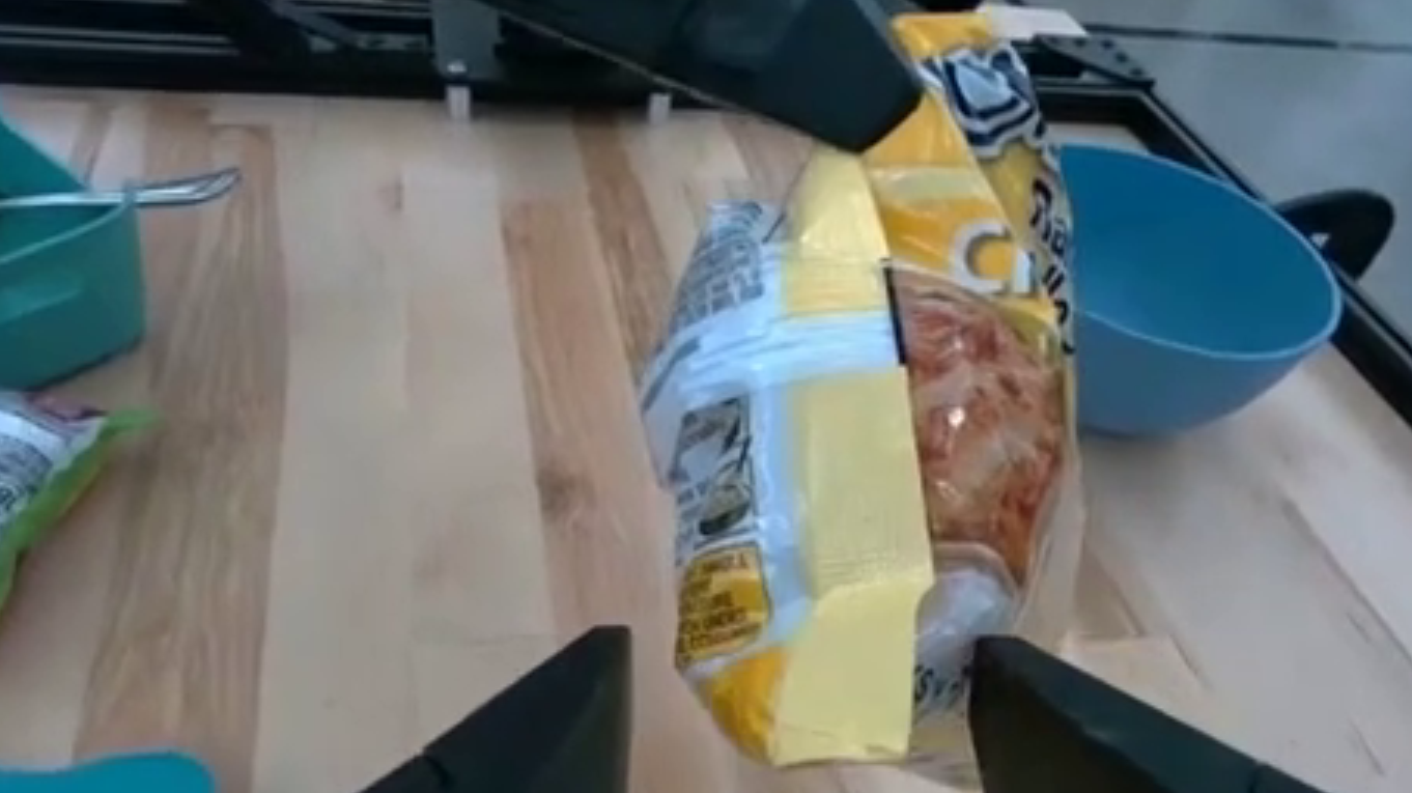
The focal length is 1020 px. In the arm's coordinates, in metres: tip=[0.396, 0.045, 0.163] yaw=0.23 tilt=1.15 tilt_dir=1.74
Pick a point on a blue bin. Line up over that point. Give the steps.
Blue bin: pixel (1205, 293)
Going straight down, the gripper lands at: (809, 675)
Error right in the picture ≈ 0.227 m
Error up in the picture ≈ 0.322 m
Picture right, in the arm's axes = (cos(yaw), sin(yaw)) = (cos(0.23), sin(0.23)) = (0.974, 0.228)
Picture up, in the arm's axes = (-sin(yaw), cos(yaw)) = (-0.228, 0.974)
Move = error right · picture right + error up · picture up = 0.227 · (0.974, 0.228) + 0.322 · (-0.228, 0.974) = (0.148, 0.365) m
New position = tip + move = (0.396, 0.045) + (0.148, 0.365) = (0.544, 0.410) m
Distance to move = √(0.148² + 0.365²) = 0.394 m
Lined up already (within 0.02 m)? 0.394 ≥ 0.02, so no
